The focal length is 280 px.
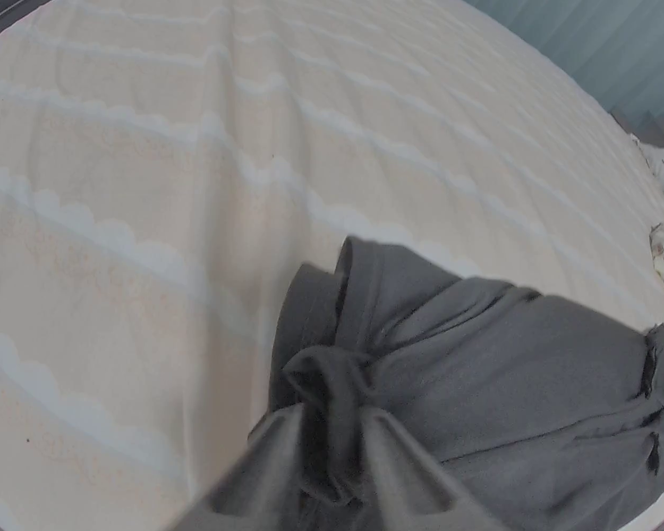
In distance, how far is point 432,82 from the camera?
0.845 ft

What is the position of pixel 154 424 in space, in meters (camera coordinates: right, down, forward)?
(-0.071, 0.064, 0.090)

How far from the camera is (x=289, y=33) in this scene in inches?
8.90

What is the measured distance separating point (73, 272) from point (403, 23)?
490 millimetres

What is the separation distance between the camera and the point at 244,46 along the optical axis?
0.195 meters

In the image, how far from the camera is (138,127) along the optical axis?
141 mm

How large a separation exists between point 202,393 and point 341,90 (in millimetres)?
228

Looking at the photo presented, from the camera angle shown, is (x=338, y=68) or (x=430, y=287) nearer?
(x=430, y=287)

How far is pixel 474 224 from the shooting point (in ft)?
0.607

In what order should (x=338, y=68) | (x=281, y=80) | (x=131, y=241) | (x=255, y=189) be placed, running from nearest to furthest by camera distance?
(x=131, y=241), (x=255, y=189), (x=281, y=80), (x=338, y=68)

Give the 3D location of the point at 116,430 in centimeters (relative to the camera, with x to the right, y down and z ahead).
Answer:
(-8.8, 6.7, 8.4)

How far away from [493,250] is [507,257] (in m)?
0.014

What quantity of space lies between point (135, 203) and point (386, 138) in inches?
6.69

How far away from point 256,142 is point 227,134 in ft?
0.058

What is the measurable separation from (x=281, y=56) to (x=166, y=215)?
17.2cm

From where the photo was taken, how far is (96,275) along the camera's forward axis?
10.4cm

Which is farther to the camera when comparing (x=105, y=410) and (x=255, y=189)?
(x=255, y=189)

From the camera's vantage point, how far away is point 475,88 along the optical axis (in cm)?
29.2

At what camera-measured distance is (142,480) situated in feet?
0.259

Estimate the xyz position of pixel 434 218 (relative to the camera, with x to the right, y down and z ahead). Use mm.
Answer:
(67, -31, 175)

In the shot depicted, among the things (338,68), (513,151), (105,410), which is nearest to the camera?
(105,410)

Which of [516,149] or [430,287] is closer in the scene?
[430,287]

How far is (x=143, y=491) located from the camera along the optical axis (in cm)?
7.7
